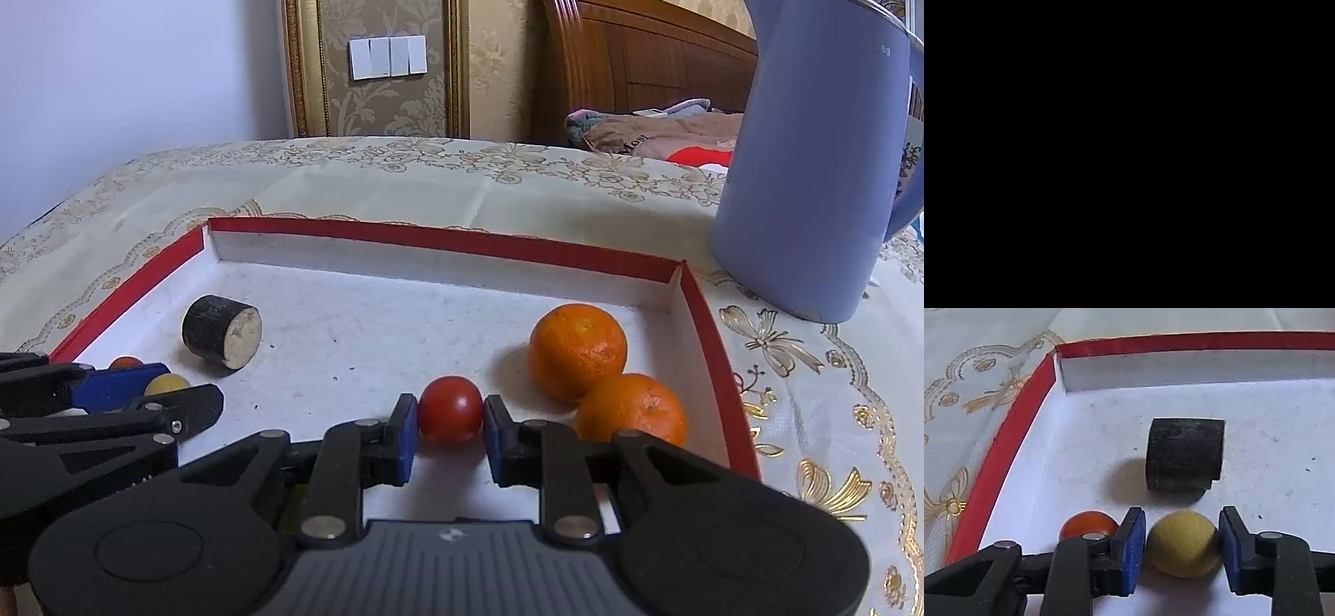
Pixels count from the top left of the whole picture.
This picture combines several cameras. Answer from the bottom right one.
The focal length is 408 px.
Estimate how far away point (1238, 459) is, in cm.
21.0
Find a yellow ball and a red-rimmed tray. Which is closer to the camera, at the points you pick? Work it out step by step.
Yellow ball: pixel (1183, 544), depth ≈ 13.7 cm
Red-rimmed tray: pixel (1003, 436), depth ≈ 18.1 cm
Depths: 13.7 < 18.1
Closer: yellow ball
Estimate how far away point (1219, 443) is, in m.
0.17
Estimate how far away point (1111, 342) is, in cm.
24.9
